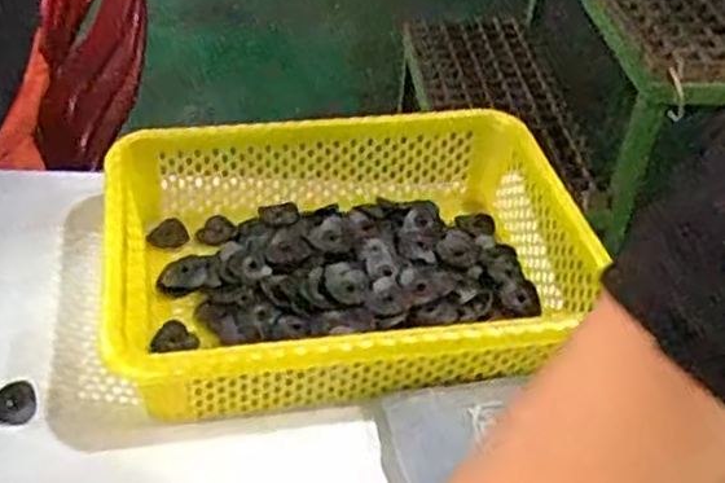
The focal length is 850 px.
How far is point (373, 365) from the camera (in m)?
0.61
